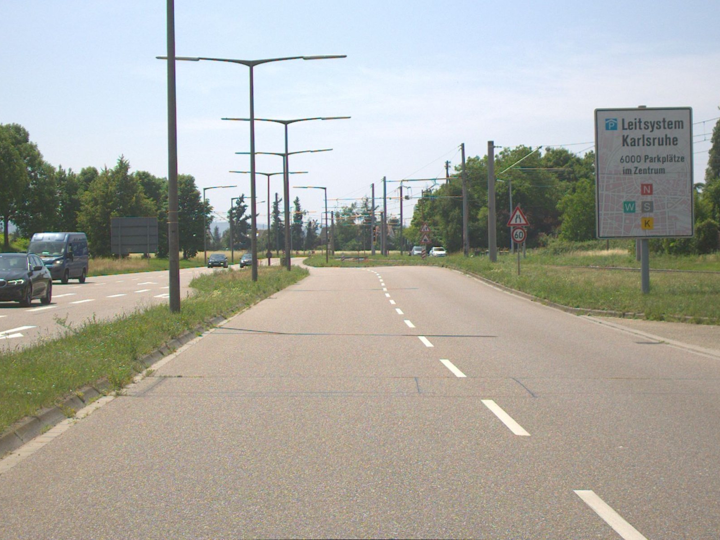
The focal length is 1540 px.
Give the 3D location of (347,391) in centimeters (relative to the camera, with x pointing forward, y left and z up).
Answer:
(1693, 14, -133)

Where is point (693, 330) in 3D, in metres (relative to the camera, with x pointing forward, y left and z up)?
(28.86, -6.23, -1.13)

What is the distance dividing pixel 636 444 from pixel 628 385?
5543 mm

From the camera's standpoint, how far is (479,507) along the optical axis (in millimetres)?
9199

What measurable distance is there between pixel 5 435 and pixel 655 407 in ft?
21.9

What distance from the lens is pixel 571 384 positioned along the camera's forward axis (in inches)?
705

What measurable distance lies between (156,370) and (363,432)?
6601 mm

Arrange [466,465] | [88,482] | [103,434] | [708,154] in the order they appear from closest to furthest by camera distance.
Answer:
[88,482], [466,465], [103,434], [708,154]

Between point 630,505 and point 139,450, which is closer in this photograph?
point 630,505

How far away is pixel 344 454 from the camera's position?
11641 mm

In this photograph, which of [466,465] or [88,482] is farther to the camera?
[466,465]

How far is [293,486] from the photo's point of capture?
10.0 m

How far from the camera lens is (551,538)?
27.3 feet

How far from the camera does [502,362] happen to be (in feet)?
70.0

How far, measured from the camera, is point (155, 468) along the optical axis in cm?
1084

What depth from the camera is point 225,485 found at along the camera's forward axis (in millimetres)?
10059

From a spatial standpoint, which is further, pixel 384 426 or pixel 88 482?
pixel 384 426

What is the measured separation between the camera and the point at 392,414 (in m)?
14.6

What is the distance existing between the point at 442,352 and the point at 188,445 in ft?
38.1

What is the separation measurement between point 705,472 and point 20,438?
5099 mm

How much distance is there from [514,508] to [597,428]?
4346 mm

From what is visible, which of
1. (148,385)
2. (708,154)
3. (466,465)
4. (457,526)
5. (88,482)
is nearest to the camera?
(457,526)

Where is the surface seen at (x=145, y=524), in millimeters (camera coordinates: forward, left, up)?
(8602, 1198, -1410)
